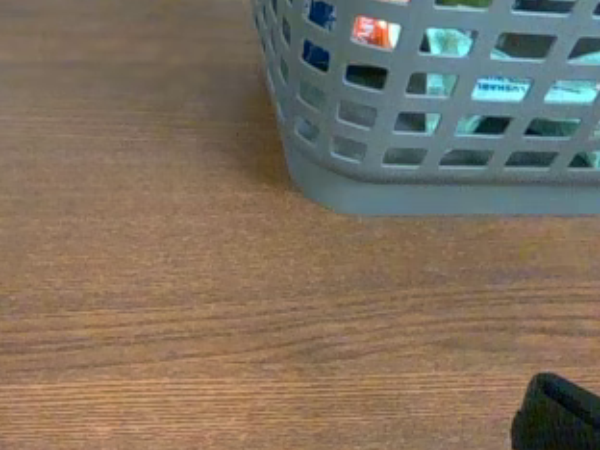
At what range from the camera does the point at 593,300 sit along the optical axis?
35.4 cm

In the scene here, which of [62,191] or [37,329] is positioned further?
[62,191]

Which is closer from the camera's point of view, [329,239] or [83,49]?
[329,239]

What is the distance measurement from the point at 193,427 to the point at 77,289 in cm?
9.2

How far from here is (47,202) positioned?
1.110 feet

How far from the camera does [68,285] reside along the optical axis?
0.980 feet

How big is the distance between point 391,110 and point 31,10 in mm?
363

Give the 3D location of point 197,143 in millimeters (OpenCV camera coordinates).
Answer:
(-68, -53, 401)

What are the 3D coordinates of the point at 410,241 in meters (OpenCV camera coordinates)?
(0.061, 0.009, 0.365)

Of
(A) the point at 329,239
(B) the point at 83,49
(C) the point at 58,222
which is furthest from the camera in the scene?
(B) the point at 83,49

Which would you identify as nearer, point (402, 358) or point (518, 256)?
point (402, 358)

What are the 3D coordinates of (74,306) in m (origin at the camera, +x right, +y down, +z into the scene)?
(-0.108, 0.039, 0.290)

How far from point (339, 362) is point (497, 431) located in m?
0.071

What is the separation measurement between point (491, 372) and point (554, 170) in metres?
0.123

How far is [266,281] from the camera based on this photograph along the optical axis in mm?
323

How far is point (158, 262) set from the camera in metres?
0.320

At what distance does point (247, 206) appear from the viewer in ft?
1.194

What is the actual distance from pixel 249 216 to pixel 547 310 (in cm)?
16.4

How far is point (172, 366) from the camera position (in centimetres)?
27.7

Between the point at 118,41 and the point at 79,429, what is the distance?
1.111 ft

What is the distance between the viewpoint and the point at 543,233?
0.390m

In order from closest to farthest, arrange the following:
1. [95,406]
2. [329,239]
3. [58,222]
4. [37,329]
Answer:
[95,406]
[37,329]
[58,222]
[329,239]

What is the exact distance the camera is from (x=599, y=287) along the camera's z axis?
0.363 metres
